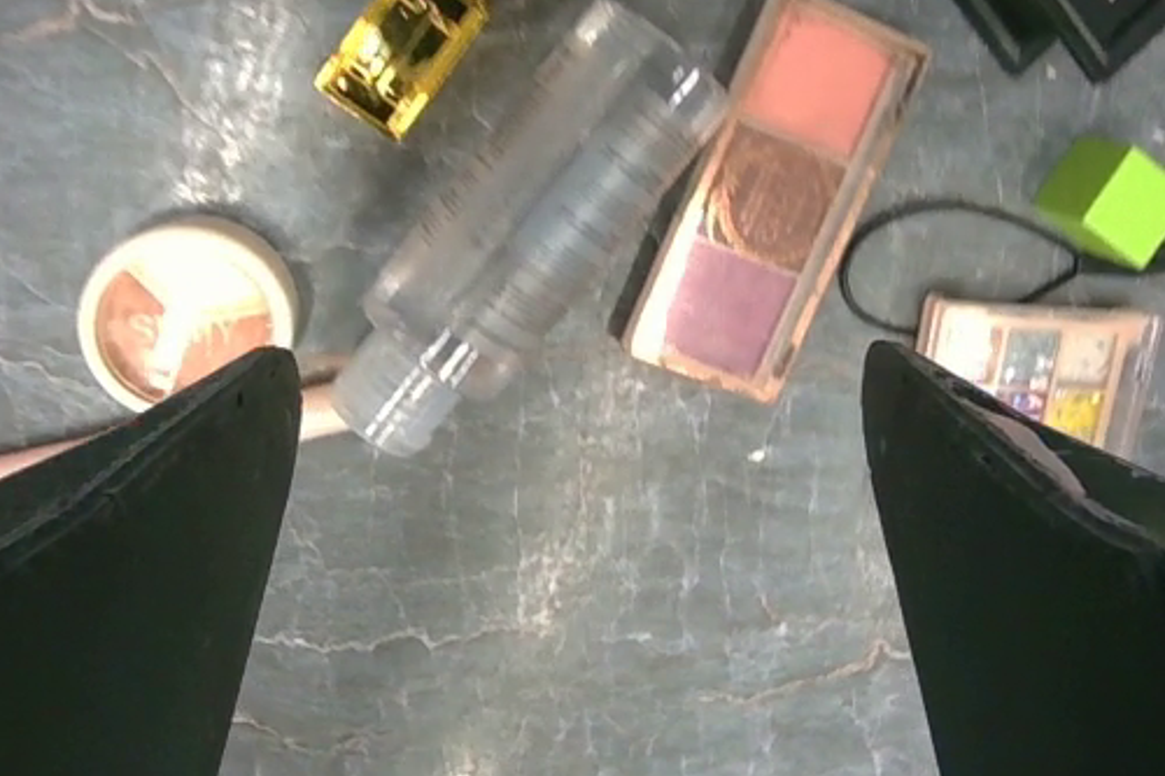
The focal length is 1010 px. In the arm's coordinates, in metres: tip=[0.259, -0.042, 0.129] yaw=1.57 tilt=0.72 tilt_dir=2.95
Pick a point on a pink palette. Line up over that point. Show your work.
Pink palette: pixel (830, 71)
Spot straight below the gripper: (518, 265)
Offset right in the picture ~ 0.084 m
Offset up in the picture ~ 0.043 m
Picture right, in the arm's axes = (cos(yaw), sin(yaw)) = (cos(1.57), sin(1.57)) = (0.001, 1.000)
Picture up, in the arm's axes = (-sin(yaw), cos(yaw)) = (-1.000, 0.001)
Move = offset right * picture right + offset up * picture up = 0.084 * (0.001, 1.000) + 0.043 * (-1.000, 0.001) = (-0.043, 0.084) m
Goal = tip + move = (0.259, -0.042) + (-0.043, 0.084) = (0.216, 0.042) m
Distance to move = sqrt((-0.043)**2 + 0.084**2) = 0.094 m
Lined up before the move (within 0.02 m)? 0.094 >= 0.02, so no
